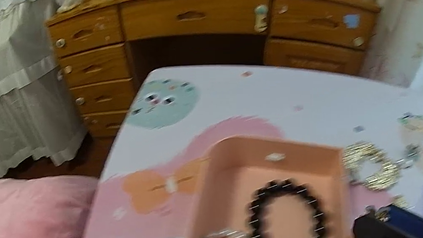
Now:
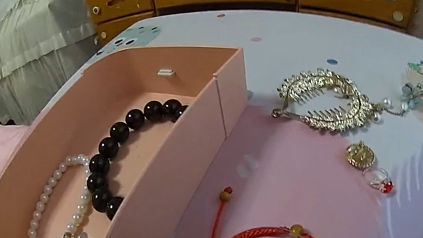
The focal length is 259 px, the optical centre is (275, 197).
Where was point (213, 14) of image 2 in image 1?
[235, 71]
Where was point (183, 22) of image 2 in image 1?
[214, 80]
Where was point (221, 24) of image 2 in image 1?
[256, 87]
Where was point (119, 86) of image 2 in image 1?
[225, 165]
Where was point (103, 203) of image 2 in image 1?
out of view
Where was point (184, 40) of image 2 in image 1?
[234, 106]
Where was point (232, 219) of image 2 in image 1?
out of view
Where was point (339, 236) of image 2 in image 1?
out of view
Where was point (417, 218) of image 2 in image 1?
out of view
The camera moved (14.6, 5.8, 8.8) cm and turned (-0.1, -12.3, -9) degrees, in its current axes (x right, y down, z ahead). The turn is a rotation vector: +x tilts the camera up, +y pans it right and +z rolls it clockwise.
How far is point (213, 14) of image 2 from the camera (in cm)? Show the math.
Match in image 1: (235, 71)
Lens distortion: too large to triangulate
Estimated depth: about 30.0 cm
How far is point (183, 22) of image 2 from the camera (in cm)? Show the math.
Match in image 1: (214, 80)
Lens distortion: too large to triangulate
Estimated depth: about 29.1 cm
